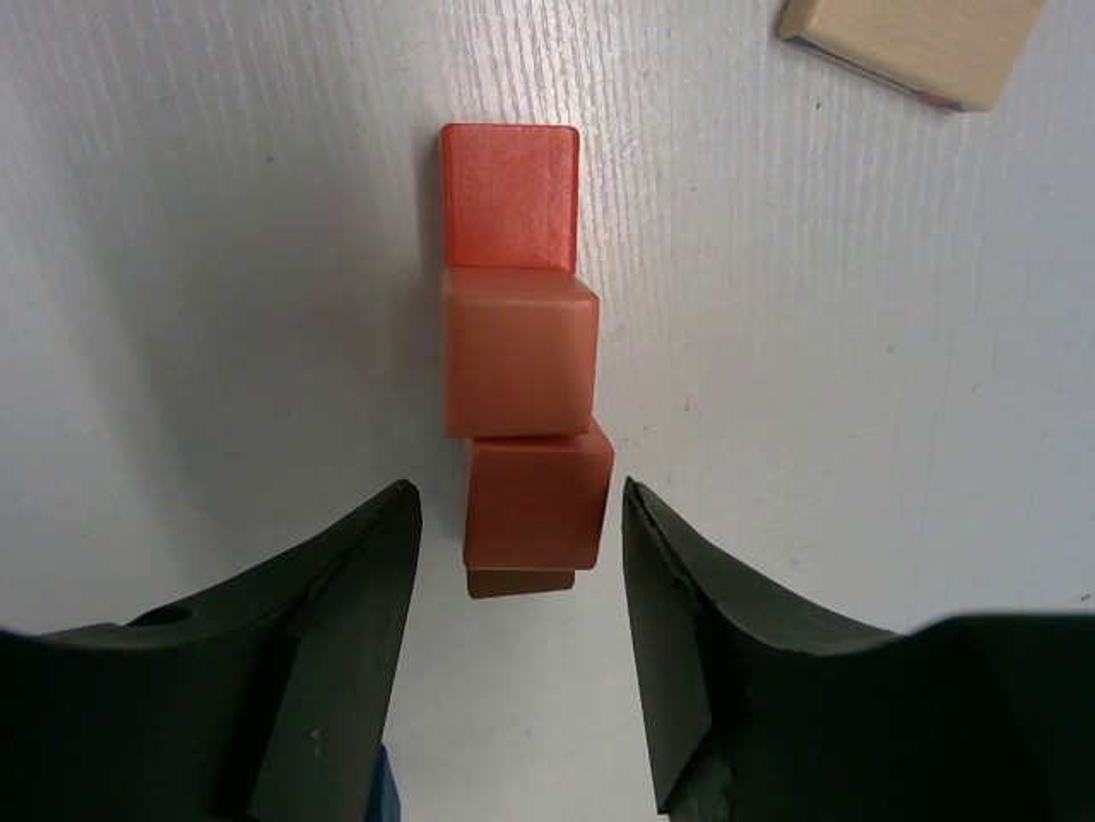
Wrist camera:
Operator: With a dark bar growing down from the image's top, would the salmon cube near x=519, y=351 stay uncovered longer than the orange-red bar?
Robot: Yes
Operator: If you index the photo as a matrix with rows counted from the top, does the orange-red cube near x=538, y=497 sit in a later row than the orange-red bar?
Robot: Yes
Operator: If pixel rows were numbered from the bottom of the photo upward, which of the salmon cube near x=519, y=351 or the orange-red cube near x=538, y=497 would sit on a lower-numbered row?
Robot: The orange-red cube
